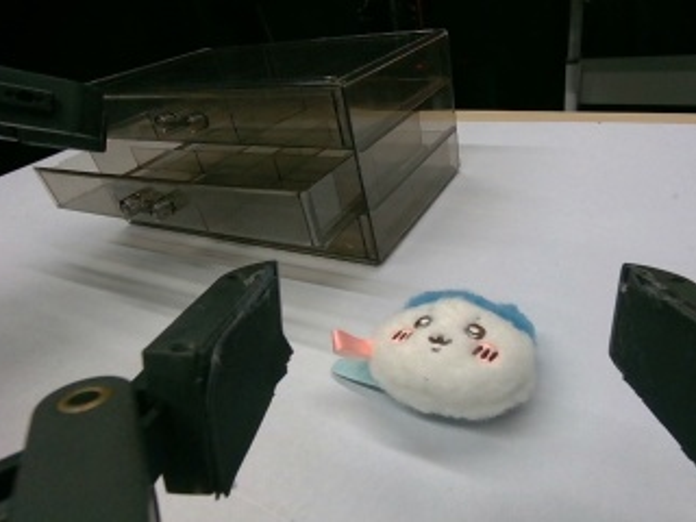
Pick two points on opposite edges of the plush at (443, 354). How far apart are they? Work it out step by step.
True size: about 7.6 cm
Endpoints: (338, 354), (533, 354)
Apparent size = 533 - 338 = 195 px
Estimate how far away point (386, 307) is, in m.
0.24
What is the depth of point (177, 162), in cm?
30.4
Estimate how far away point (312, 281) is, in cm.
27.2
